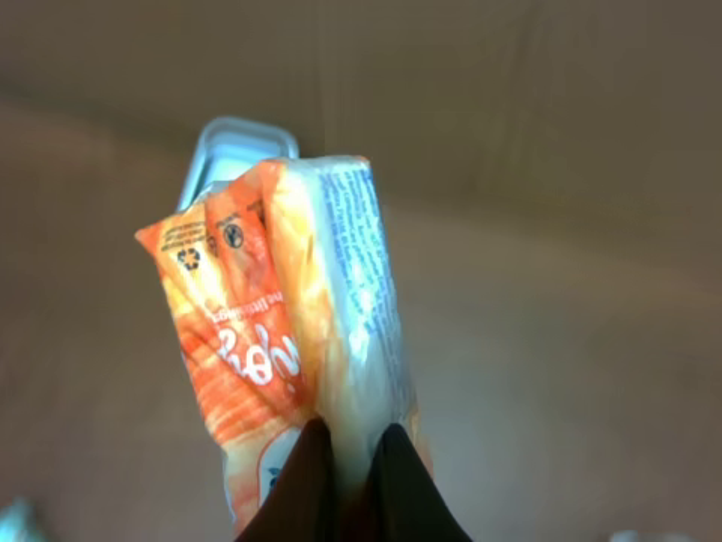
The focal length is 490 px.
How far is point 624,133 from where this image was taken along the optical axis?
0.360m

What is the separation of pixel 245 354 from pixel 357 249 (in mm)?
32

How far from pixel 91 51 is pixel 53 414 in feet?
1.055

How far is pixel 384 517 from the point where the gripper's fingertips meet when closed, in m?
0.029

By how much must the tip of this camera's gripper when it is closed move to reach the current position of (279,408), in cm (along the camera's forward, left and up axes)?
(0.3, 1.8, 0.7)

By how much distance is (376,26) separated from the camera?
13.24 inches

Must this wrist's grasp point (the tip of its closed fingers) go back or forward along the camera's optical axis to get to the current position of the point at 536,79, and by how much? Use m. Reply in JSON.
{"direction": "forward", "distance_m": 0.245}

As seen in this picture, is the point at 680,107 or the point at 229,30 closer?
the point at 680,107

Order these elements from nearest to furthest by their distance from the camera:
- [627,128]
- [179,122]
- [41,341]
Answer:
[627,128]
[41,341]
[179,122]

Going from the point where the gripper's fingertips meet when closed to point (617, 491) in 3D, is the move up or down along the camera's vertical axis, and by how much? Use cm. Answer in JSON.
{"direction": "down", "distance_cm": 13.6}

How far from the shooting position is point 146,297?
445mm

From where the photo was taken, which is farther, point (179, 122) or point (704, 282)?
point (179, 122)

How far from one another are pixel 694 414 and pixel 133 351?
474 mm

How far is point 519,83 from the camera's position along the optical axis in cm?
34.6

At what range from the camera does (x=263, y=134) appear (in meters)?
0.411

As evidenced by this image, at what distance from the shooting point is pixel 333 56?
37.1cm

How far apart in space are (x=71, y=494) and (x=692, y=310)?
542 mm

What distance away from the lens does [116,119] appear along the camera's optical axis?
1.731 ft

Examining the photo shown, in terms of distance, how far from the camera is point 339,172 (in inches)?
3.61

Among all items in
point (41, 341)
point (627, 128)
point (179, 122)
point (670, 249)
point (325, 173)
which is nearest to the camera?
point (325, 173)

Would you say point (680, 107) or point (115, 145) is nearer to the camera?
point (680, 107)

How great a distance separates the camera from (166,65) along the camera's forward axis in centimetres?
43.4

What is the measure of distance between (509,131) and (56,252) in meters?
0.427

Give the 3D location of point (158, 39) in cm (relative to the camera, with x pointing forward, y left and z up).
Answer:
(40.9, 17.0, 19.4)

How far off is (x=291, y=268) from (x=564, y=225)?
0.441 m

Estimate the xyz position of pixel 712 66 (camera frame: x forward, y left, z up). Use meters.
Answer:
(0.297, -0.219, 0.127)

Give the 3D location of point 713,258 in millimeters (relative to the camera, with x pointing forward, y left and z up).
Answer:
(453, -335, 12)
